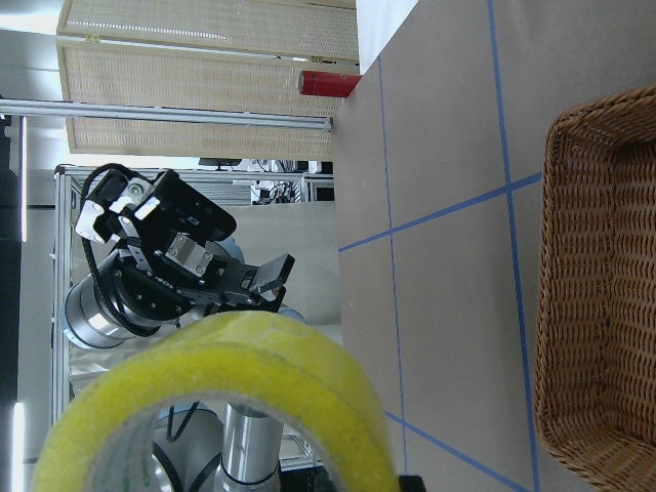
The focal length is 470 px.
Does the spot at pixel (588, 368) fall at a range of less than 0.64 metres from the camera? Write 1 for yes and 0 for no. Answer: 1
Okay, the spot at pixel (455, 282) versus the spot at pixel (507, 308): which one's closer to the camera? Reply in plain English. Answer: The spot at pixel (507, 308) is closer to the camera.
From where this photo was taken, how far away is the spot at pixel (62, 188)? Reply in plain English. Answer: 1.780 metres or so.
